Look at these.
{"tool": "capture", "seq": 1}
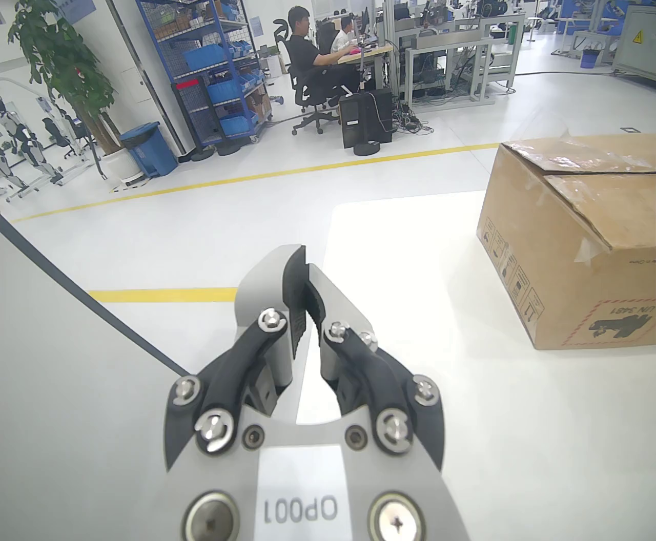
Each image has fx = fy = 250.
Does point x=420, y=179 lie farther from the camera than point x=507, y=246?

Yes.

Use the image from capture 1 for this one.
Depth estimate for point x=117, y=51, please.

2.25 m.

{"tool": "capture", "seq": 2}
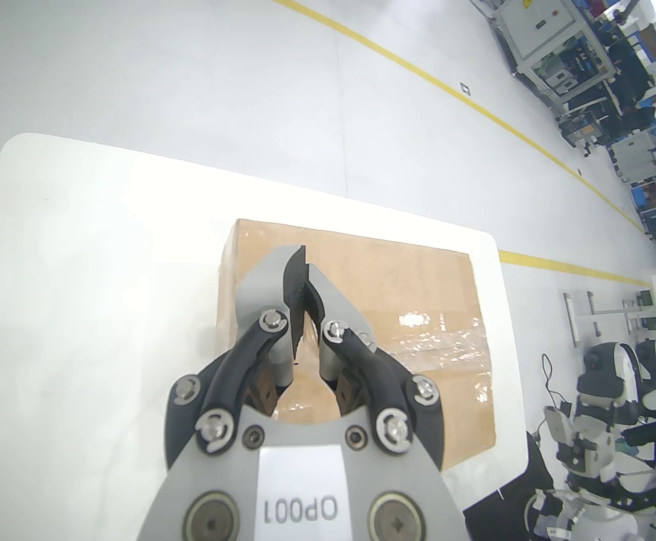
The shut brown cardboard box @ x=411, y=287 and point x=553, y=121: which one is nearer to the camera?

The shut brown cardboard box @ x=411, y=287.

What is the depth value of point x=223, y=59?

1.15 m.

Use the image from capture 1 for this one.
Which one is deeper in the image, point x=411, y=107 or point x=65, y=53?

Point x=411, y=107.

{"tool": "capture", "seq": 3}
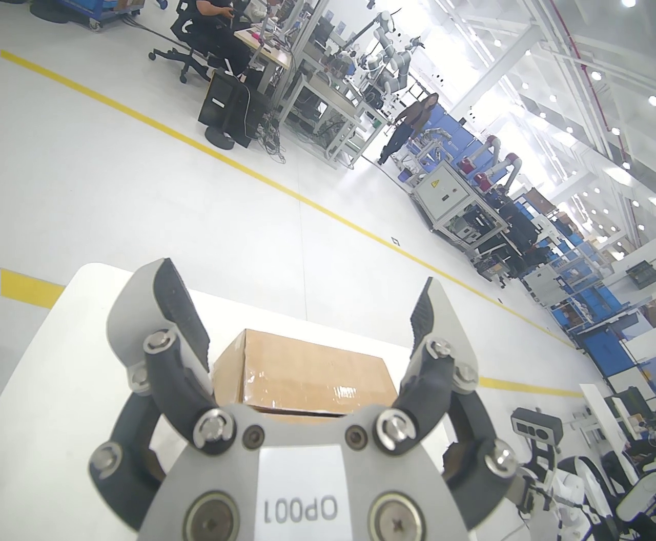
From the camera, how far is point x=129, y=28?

2.41 m.

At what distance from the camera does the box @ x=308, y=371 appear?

0.39 m.

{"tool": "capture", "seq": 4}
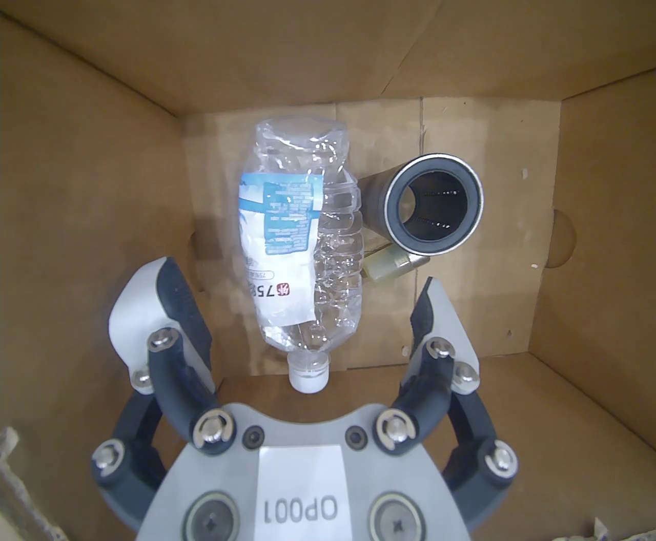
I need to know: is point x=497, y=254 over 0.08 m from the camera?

Yes.

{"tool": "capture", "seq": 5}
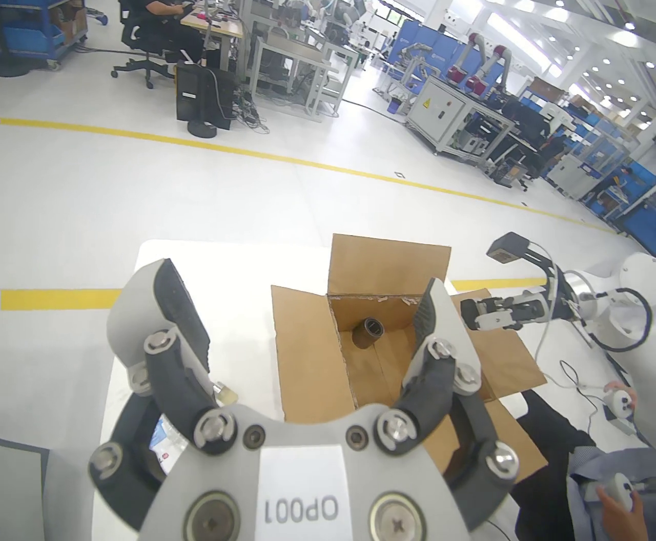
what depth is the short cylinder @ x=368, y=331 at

0.55 m.

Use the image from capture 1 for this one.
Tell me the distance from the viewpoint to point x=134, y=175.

2.93 m.

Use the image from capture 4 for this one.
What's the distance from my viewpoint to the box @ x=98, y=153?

0.11 m.

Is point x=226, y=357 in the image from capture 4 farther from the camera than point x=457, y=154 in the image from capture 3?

No.

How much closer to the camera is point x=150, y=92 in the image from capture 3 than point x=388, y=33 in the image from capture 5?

3.85 m.

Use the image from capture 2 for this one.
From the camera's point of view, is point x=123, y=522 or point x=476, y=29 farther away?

Point x=476, y=29.

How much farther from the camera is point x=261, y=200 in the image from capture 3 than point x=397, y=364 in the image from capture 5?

1.38 m.

